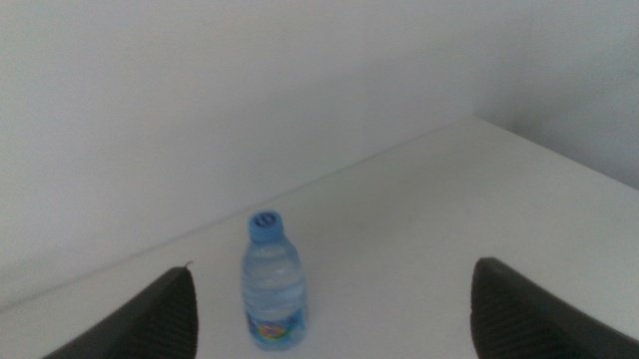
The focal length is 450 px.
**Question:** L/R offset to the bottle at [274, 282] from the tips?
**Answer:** left: 4.7 centimetres

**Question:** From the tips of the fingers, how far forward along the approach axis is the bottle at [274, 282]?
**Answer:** 26.3 centimetres

